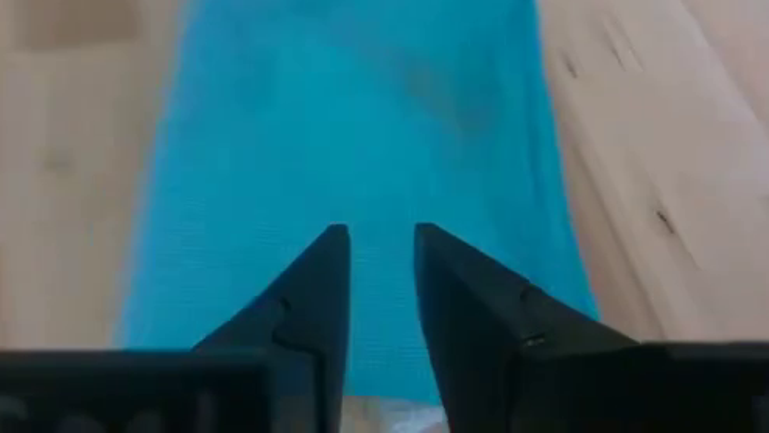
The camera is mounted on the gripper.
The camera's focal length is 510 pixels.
**Question:** How far in the gripper's pointing direction does the towel at x=355, y=116 lie beyond the fingertips, in mm? Tell me briefly.
**Answer:** The axial distance from the jaws to the towel at x=355, y=116 is 98 mm.

